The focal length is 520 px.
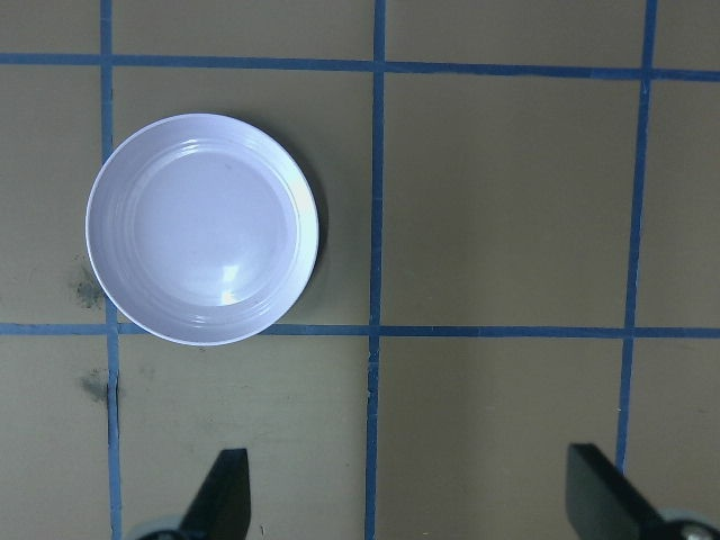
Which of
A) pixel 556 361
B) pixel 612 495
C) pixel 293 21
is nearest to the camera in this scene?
pixel 612 495

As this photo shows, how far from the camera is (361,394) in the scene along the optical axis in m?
0.491

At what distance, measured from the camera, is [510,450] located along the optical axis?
500 millimetres

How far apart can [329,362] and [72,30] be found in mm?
375

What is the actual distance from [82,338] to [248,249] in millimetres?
174

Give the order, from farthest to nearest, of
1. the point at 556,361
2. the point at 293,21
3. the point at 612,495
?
the point at 556,361 → the point at 293,21 → the point at 612,495

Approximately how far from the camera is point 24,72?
45.9 cm

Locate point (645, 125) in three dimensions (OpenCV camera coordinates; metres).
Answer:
(0.257, -0.131, 0.479)

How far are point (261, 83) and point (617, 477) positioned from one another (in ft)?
1.417

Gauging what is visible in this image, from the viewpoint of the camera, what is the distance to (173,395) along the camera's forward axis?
0.486m

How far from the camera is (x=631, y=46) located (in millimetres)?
473

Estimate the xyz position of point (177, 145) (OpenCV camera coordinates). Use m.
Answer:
(-0.167, -0.107, 0.459)

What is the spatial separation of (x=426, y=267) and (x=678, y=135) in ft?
0.865

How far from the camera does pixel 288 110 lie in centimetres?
46.8

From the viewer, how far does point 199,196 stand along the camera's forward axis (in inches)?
18.48

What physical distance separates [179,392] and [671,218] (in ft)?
1.601

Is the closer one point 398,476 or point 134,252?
point 134,252

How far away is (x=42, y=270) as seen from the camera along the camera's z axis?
18.64 inches

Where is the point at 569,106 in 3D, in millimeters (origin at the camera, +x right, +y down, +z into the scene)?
(186, -147, 475)

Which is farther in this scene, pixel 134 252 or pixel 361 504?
pixel 361 504

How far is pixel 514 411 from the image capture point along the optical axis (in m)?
0.497

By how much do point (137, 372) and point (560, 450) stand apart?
1.339ft
